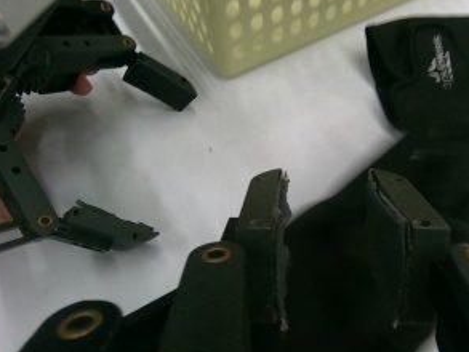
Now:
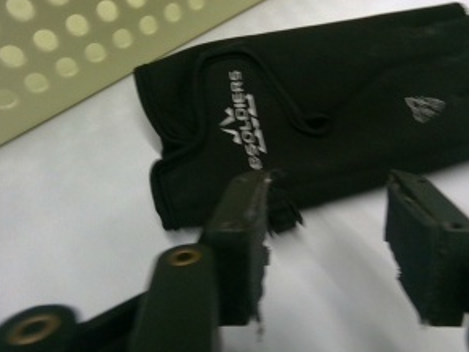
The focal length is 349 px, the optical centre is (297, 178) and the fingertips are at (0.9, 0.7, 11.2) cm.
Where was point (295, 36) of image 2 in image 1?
out of view
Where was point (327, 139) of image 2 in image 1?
out of view
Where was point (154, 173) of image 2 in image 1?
[382, 94]
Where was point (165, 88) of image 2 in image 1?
[390, 43]
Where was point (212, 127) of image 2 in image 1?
[421, 70]
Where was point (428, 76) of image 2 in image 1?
out of view
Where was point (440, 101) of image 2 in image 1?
out of view
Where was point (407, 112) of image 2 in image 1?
out of view
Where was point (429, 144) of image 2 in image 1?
out of view
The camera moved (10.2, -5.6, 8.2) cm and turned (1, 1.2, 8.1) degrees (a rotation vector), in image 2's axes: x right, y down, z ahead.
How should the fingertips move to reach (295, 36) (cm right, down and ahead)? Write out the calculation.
Same point in image 1: out of view, so can't triangulate
Depth ≈ 16.5 cm
Right of the camera = (x - centre x) · depth / focal length = (295 - 297) · 16.5 / 349 = -0.1 cm
Down from the camera = (y - centre y) · depth / focal length = (36 - 178) · 16.5 / 349 = -6.7 cm
Offset = (right, down, depth) - fingertips = (-0.1, -6.7, 16.5) - (0.9, 0.7, 11.2) = (-1.0, -7.4, 5.3) cm
Between the fingers? no
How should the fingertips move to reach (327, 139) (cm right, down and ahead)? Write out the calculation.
Same point in image 1: out of view, so can't triangulate
Depth ≈ 15.1 cm
Right of the camera = (x - centre x) · depth / focal length = (327 - 297) · 15.1 / 349 = 1.3 cm
Down from the camera = (y - centre y) · depth / focal length = (139 - 178) · 15.1 / 349 = -1.7 cm
Offset = (right, down, depth) - fingertips = (1.3, -1.7, 15.1) - (0.9, 0.7, 11.2) = (0.4, -2.4, 3.9) cm
Between the fingers? no
